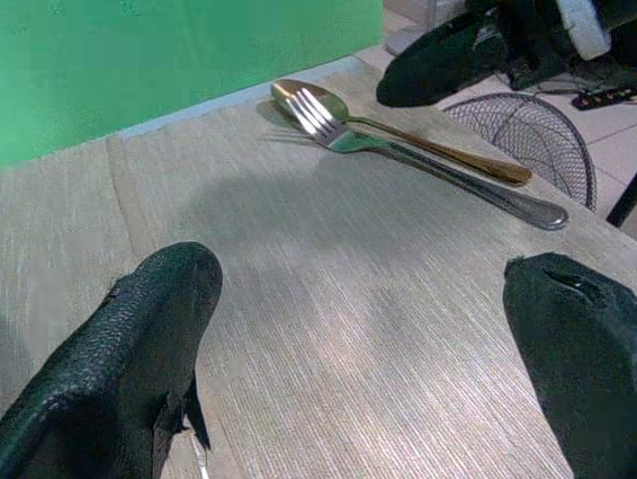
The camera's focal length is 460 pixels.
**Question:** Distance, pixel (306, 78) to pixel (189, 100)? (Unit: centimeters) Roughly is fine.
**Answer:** 10 centimetres or so.

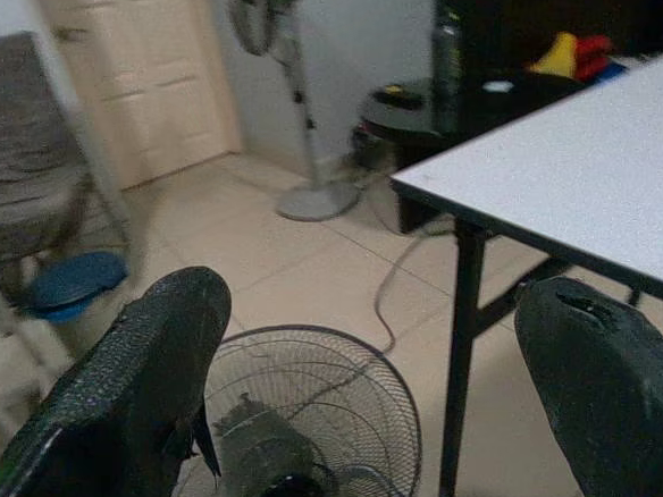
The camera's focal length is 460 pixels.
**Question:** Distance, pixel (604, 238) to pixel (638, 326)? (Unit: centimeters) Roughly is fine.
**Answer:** 37 centimetres or so.

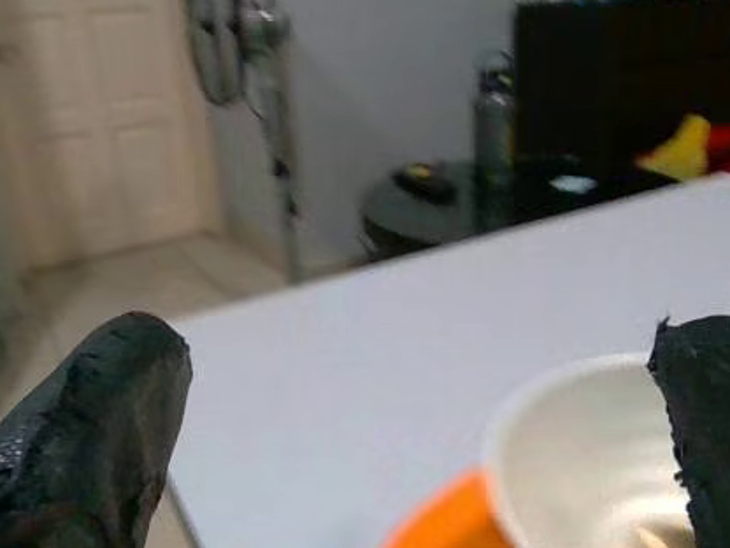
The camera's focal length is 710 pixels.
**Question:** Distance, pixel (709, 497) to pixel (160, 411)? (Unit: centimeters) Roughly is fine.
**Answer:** 7 centimetres or so.

